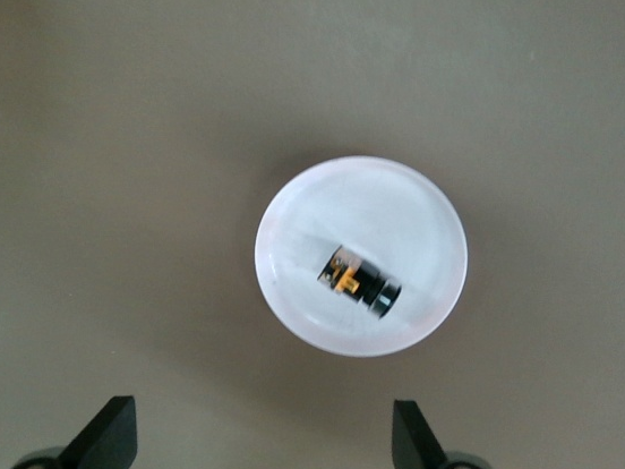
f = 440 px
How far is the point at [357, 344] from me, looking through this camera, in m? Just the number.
0.414
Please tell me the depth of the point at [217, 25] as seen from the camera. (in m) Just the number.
0.363
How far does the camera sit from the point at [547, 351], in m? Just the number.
0.400
